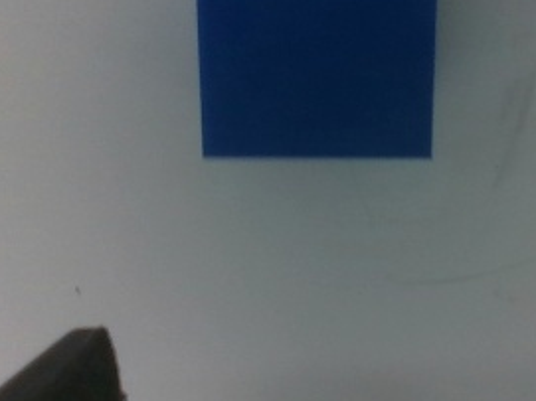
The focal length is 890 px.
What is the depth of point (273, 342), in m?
0.258
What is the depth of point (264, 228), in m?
0.251
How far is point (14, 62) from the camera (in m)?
0.237
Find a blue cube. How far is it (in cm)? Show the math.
Location: (315, 38)
Opposite edges: (199, 37), (436, 39)
Span in pixels = sqrt((436 - 199)^2 + (39 - 37)^2) = 237 px
Real span: about 5.3 cm
Depth = focal length * real span / span in pixels = 890 * 5.3 / 237 = 19.9 cm
